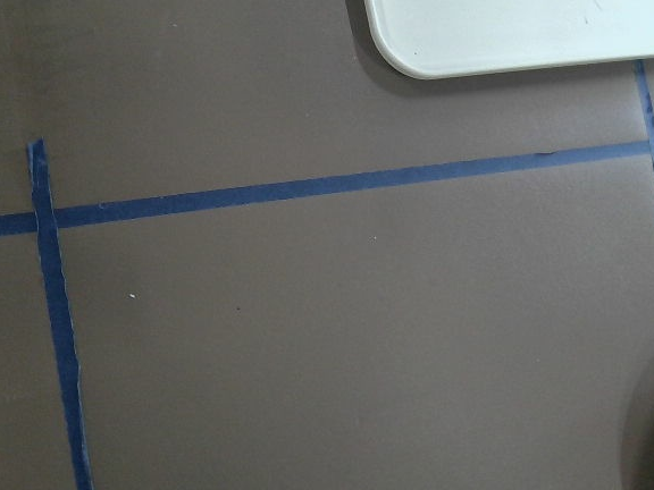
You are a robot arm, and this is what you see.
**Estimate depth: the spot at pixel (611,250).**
As far as I can tell, the spot at pixel (611,250) is 14.2 inches from the camera.

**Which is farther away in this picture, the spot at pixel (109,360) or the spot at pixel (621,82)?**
Depth comparison of the spot at pixel (109,360) and the spot at pixel (621,82): the farther is the spot at pixel (621,82).

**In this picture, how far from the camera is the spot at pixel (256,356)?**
The spot at pixel (256,356) is at a depth of 11.2 inches.

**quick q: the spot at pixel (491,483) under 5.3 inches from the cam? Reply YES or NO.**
NO

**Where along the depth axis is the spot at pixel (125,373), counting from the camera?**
From where the picture was taken, the spot at pixel (125,373) is about 10.5 inches away.

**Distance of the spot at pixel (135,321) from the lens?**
The depth of the spot at pixel (135,321) is 10.6 inches.

